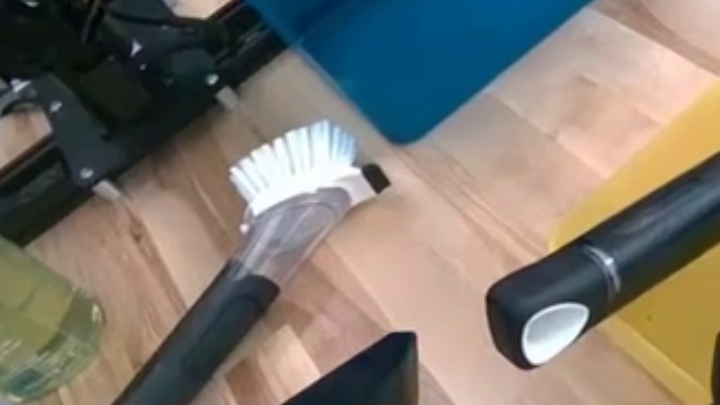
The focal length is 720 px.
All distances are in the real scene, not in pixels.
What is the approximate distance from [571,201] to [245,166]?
19.1cm

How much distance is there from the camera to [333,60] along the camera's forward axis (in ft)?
1.758

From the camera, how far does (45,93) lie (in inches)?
24.87

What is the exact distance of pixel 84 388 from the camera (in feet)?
1.476

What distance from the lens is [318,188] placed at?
0.412 meters

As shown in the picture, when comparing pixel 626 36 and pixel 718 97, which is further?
pixel 626 36

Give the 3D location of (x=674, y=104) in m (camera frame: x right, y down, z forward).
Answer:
(0.172, -0.055, 0.369)

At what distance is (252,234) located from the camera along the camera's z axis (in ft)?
1.358

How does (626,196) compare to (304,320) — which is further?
(304,320)

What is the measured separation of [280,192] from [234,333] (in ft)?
0.264

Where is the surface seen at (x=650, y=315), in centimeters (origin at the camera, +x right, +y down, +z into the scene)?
(13.0, 5.1, 30.2)

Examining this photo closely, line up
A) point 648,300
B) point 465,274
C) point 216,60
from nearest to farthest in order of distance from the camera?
point 648,300, point 465,274, point 216,60

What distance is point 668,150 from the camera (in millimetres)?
283

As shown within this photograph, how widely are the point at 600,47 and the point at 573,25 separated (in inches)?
1.21

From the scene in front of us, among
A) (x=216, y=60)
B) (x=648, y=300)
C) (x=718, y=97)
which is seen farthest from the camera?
(x=216, y=60)

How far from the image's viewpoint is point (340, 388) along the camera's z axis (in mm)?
84

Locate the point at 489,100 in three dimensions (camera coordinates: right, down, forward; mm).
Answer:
(81, -63, 438)

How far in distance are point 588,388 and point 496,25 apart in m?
0.227

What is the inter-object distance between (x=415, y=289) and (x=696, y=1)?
0.244m

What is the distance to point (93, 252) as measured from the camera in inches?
20.70

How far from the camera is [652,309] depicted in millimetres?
303

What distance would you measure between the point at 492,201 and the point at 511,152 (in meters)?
0.034

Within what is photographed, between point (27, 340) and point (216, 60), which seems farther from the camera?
point (216, 60)
